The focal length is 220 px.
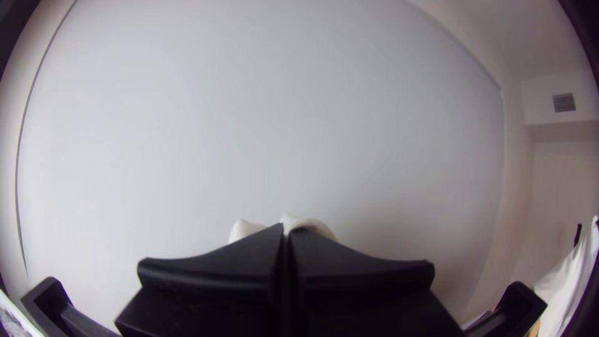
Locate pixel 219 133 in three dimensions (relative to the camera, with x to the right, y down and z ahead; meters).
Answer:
(-0.121, -0.073, 0.385)

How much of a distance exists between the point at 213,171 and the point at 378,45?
503 mm

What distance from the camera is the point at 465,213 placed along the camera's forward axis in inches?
20.43

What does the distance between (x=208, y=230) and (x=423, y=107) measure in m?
0.601

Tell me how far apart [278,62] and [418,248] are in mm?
581

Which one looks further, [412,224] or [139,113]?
[412,224]

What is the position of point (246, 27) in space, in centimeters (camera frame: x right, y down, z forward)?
(-8.4, -32.0, 39.0)

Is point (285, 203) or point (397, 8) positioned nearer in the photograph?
point (285, 203)

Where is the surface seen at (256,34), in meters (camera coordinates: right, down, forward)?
(-0.061, -0.300, 0.394)

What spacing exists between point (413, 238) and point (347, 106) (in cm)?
37.4

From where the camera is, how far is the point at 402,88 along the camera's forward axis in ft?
1.511

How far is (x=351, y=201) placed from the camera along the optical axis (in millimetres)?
433

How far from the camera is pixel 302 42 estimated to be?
0.412 m

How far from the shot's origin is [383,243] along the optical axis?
44.9 cm

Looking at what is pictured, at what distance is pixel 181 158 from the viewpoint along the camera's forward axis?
0.373 m

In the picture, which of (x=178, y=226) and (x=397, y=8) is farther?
(x=397, y=8)

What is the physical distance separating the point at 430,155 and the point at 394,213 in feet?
0.640

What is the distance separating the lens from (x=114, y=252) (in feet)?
1.121

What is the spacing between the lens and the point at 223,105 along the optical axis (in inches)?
15.18

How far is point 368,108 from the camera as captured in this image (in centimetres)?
44.0

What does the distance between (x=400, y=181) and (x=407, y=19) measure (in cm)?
52.9
